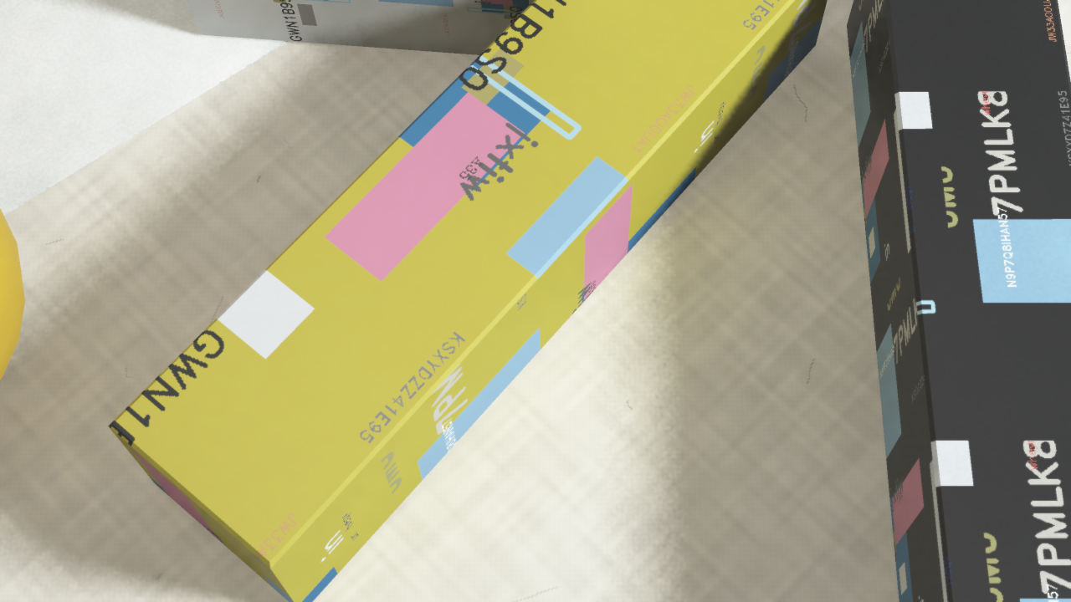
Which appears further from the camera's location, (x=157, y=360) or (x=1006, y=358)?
(x=157, y=360)

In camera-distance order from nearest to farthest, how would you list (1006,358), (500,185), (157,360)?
(1006,358)
(500,185)
(157,360)

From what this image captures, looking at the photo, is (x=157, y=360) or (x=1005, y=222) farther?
(x=157, y=360)

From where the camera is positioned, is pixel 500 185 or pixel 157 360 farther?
pixel 157 360

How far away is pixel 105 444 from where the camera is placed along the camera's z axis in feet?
1.132

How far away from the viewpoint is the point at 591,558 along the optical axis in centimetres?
33.2

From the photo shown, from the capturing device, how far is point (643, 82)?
1.099ft

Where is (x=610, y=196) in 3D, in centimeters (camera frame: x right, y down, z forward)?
(1.6, -2.2, 32.4)

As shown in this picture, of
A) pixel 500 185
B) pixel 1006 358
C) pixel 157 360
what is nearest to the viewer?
pixel 1006 358

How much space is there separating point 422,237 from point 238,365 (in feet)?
0.152

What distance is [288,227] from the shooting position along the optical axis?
1.203 feet

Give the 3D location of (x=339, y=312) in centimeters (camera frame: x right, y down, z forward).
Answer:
(-4.0, 0.2, 31.4)

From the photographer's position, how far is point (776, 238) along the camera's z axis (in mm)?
363

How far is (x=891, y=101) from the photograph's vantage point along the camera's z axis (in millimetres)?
332

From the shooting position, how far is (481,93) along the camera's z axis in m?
0.335

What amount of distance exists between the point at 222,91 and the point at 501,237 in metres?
0.102

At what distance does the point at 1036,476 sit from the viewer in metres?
0.293

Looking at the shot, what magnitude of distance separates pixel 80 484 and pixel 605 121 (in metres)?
0.141

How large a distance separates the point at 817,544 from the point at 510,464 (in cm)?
6.9

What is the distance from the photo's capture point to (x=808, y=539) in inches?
13.10

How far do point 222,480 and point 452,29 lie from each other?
0.132m

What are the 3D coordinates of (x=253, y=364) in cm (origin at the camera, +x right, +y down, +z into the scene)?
(-5.7, 1.3, 31.0)

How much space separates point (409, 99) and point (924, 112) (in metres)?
0.126
